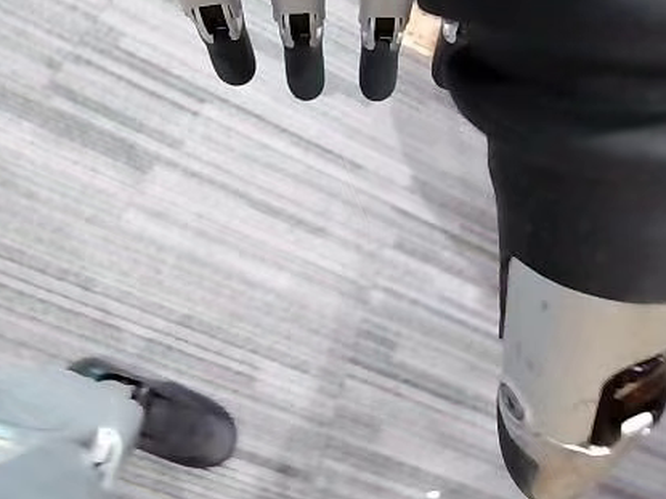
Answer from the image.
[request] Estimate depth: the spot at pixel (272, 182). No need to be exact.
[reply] About 63 centimetres.
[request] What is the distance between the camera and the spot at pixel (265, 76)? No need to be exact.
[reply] About 66 centimetres.
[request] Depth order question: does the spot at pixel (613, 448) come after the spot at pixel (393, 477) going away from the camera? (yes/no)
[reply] No.
